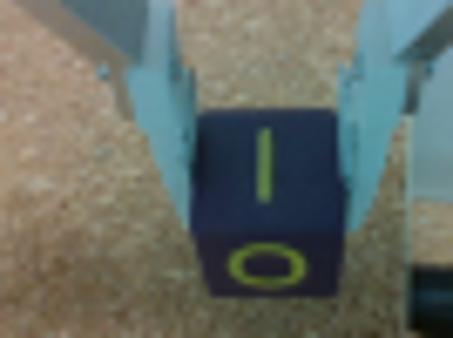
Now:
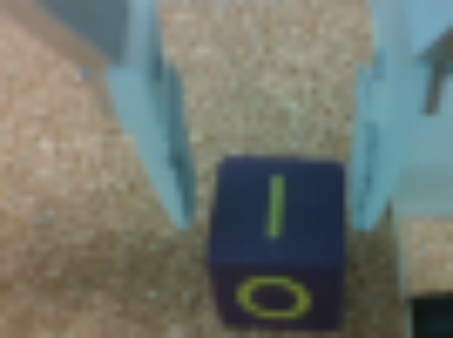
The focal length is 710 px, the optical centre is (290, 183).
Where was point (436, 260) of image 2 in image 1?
[444, 243]
